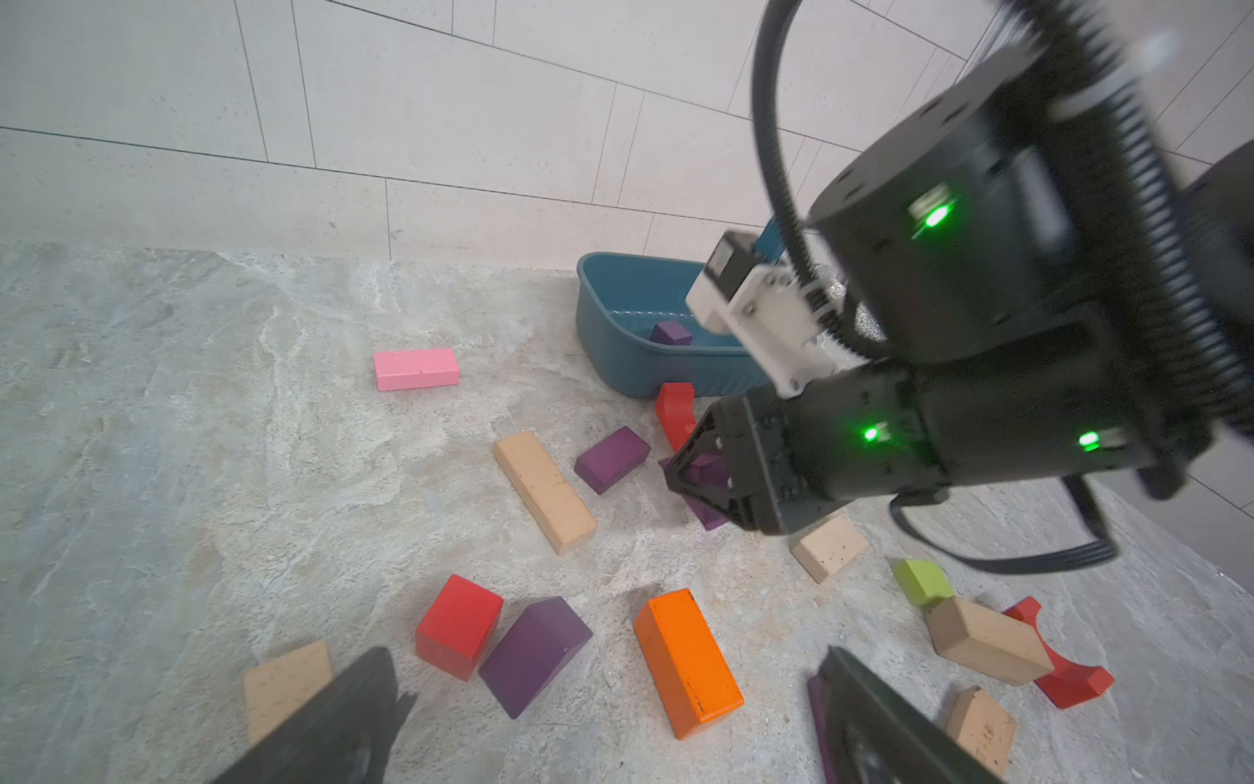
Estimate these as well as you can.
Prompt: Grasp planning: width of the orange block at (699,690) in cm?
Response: approximately 4 centimetres

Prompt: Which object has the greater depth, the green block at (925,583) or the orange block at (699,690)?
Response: the green block

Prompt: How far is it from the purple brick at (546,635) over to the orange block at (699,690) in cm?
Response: approximately 8 centimetres

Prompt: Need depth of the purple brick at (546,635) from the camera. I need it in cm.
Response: approximately 21 centimetres

